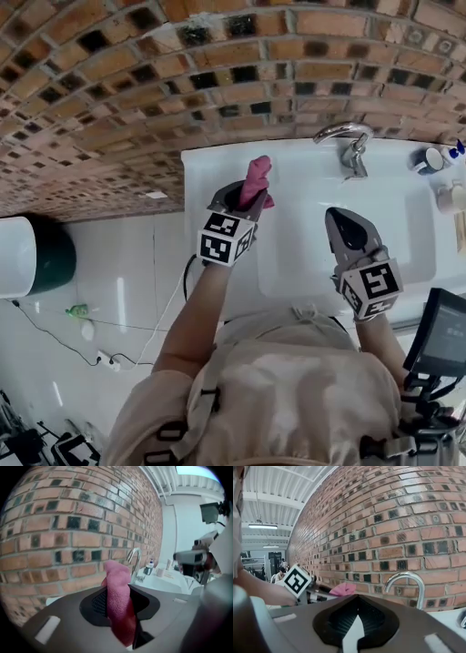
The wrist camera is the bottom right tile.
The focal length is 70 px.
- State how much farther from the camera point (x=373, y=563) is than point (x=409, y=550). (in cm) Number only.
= 11.3
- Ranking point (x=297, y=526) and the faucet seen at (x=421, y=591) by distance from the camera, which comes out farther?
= point (x=297, y=526)
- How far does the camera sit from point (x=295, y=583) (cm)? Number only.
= 15.7
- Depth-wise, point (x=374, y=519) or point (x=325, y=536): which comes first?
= point (x=374, y=519)
